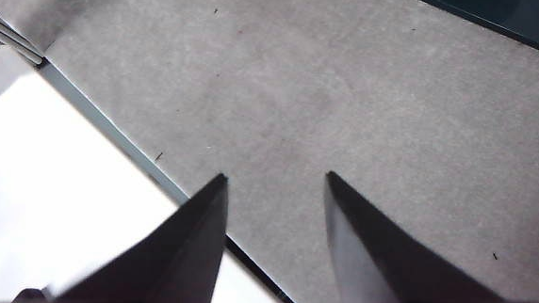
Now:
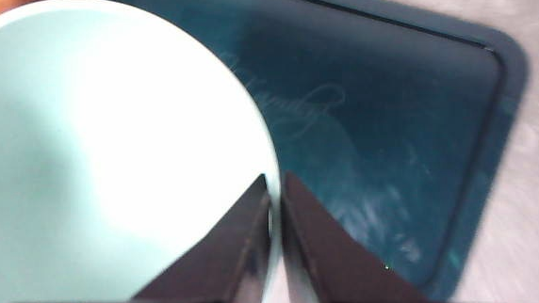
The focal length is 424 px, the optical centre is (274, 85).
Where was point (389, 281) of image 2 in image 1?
on the gripper
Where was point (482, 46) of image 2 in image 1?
out of view
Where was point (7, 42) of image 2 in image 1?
out of view
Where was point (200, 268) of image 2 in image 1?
on the gripper
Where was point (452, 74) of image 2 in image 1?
out of view
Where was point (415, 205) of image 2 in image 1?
out of view
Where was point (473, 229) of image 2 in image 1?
out of view
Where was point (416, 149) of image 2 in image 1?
out of view
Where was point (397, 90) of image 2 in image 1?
out of view
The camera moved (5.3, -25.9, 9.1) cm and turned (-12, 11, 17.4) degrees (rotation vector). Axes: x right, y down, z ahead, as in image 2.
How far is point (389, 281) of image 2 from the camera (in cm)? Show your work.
Same point in image 1: it moves with the camera, so can't triangulate
Estimated depth ≈ 7.1 cm
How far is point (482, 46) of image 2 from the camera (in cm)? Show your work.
Same point in image 1: out of view, so can't triangulate
Estimated depth ≈ 24.0 cm
